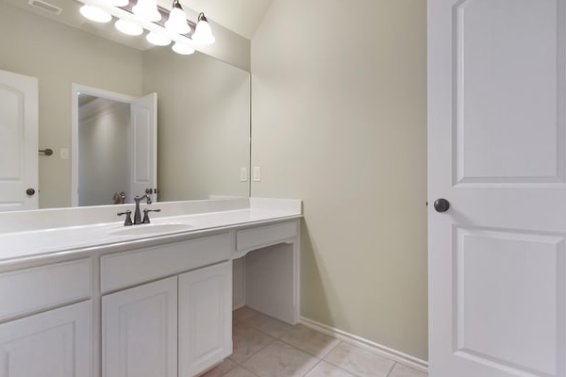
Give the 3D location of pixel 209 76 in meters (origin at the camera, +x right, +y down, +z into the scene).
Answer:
(-0.53, -0.80, 1.98)

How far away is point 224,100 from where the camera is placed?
6.85ft

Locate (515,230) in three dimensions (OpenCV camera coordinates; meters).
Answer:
(0.91, 0.17, 1.13)

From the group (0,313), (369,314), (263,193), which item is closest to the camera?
(0,313)

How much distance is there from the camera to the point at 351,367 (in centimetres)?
152

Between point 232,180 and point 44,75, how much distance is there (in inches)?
48.1

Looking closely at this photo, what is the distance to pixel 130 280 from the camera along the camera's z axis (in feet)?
3.47

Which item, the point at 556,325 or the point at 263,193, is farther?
the point at 263,193

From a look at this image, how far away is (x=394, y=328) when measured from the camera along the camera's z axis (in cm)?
158

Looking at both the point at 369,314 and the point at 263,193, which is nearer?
the point at 369,314

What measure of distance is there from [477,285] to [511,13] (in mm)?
1099

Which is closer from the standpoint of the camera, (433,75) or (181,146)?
(433,75)

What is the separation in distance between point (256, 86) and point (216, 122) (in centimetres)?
45

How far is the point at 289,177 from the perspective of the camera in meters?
2.00

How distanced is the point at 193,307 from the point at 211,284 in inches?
5.1

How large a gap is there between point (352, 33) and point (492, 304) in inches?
61.7

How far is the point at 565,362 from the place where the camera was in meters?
1.05

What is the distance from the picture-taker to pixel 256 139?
219cm

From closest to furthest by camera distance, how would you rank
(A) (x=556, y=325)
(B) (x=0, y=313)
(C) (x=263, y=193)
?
(B) (x=0, y=313), (A) (x=556, y=325), (C) (x=263, y=193)

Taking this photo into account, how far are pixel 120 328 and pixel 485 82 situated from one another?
5.71 feet

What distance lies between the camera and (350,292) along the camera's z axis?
1.75 metres

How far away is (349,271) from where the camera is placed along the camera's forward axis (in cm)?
175

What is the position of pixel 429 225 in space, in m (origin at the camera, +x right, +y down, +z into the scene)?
(0.68, 0.17, 1.31)
